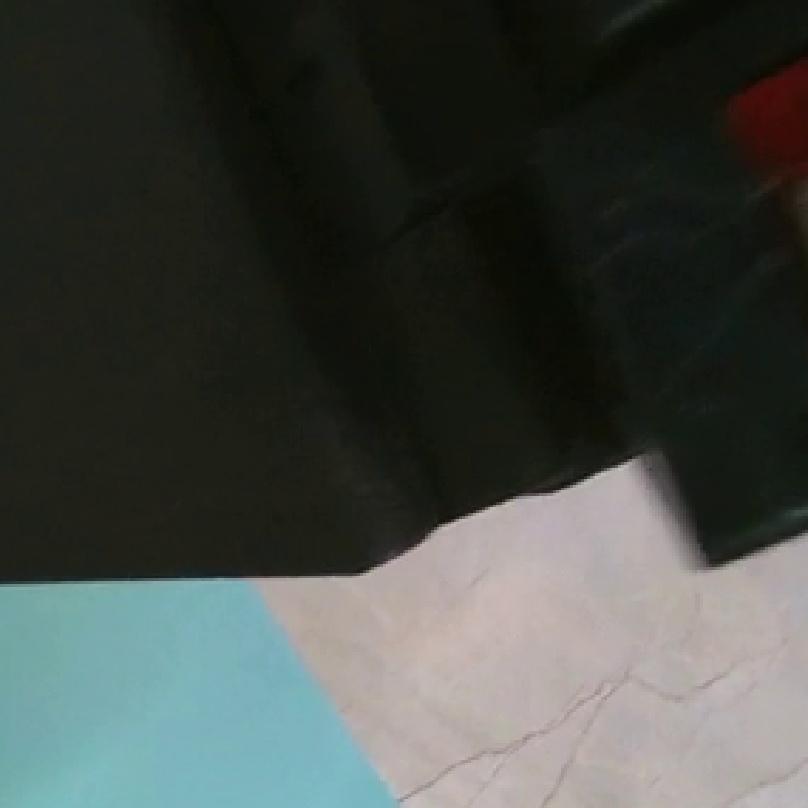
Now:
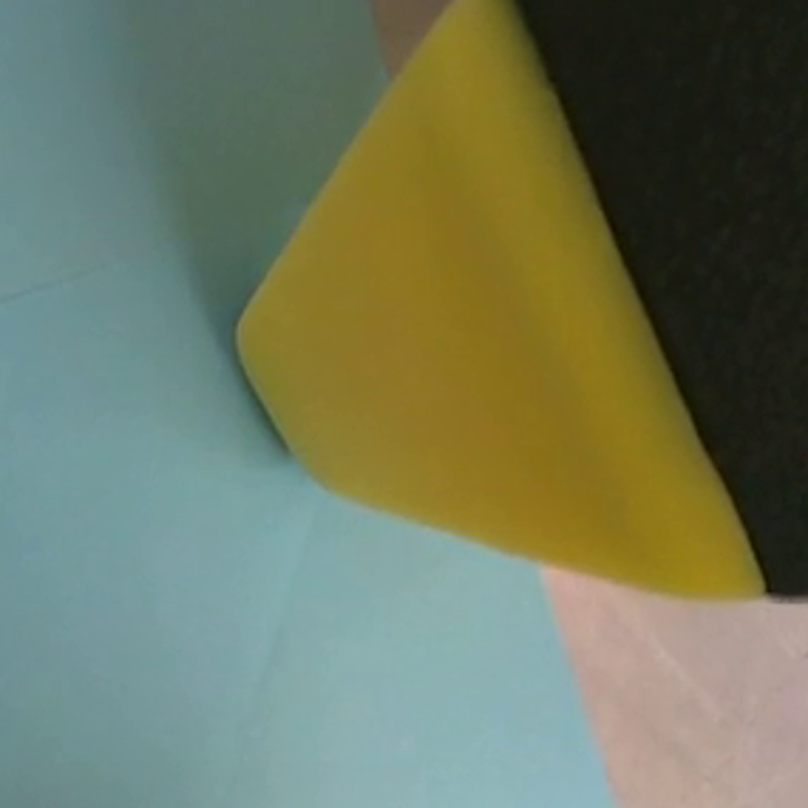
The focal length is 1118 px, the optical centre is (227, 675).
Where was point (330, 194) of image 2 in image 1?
moved
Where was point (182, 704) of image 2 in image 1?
out of view
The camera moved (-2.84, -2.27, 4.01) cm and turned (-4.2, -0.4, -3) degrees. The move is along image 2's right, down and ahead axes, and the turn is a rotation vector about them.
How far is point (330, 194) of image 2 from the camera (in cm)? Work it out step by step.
Same point in image 1: it moved, so can't triangulate
Depth by eye ~ 6.3 cm
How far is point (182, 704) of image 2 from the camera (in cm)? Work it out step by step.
Same point in image 1: out of view, so can't triangulate
Depth by eye ~ 8.9 cm
